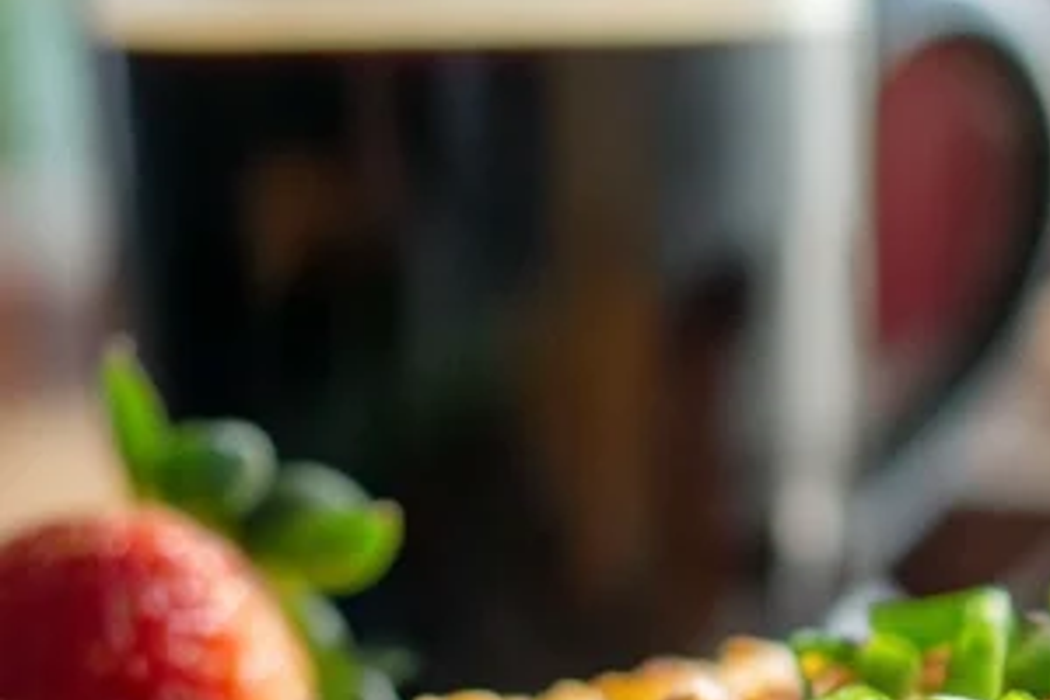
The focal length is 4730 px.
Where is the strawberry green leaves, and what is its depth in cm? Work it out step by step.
Position in the image: (271, 530)
Endpoints: (110, 348), (400, 673)
Apparent span = sqrt((400 - 110)^2 + (673 - 348)^2) = 436 px
Real span ≈ 3.8 cm
Distance = focal length * real span / apparent span = 4730 * 3.8 / 436 = 41.2 cm
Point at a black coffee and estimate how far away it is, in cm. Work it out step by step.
Position in the image: (512, 285)
Endpoints: (106, 12), (841, 502)
Apparent span = sqrt((841 - 106)^2 + (502 - 12)^2) = 883 px
Real span ≈ 8.6 cm
Distance = focal length * real span / apparent span = 4730 * 8.6 / 883 = 46.1 cm
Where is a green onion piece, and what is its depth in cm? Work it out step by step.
Position in the image: (939, 614)
Endpoints: (869, 624), (1009, 603)
Apparent span = sqrt((1009 - 869)^2 + (624 - 603)^2) = 142 px
Real span ≈ 1.1 cm
Distance = focal length * real span / apparent span = 4730 * 1.1 / 142 = 36.6 cm
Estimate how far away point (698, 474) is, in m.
0.469
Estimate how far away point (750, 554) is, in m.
0.475
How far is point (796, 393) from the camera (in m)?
0.478
